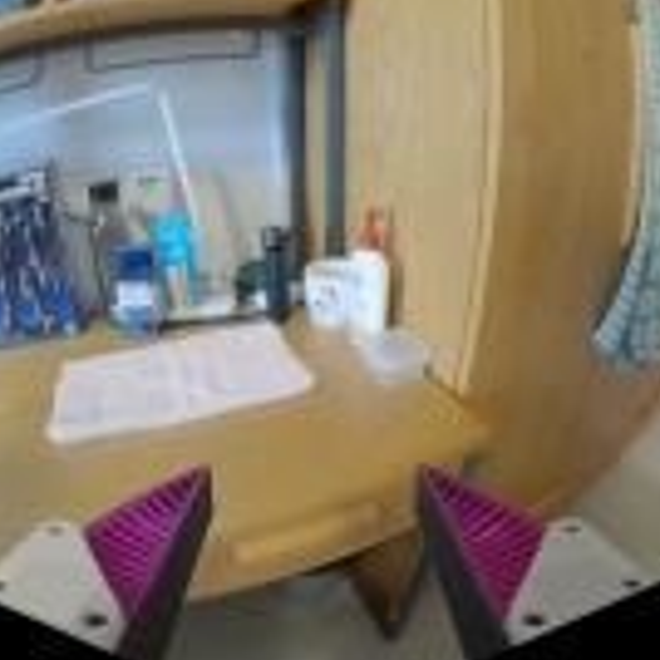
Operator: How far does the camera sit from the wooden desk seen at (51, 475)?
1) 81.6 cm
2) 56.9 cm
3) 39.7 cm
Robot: 3
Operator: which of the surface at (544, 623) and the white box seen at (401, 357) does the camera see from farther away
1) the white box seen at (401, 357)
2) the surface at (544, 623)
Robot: 1
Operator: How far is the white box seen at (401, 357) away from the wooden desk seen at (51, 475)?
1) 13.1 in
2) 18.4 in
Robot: 2
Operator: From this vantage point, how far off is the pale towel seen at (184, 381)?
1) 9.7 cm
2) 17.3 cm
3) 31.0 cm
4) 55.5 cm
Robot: 4
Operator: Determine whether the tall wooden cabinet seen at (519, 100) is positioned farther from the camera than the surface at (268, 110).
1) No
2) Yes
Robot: 1
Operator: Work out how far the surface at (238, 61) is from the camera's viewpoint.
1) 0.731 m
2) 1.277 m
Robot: 1
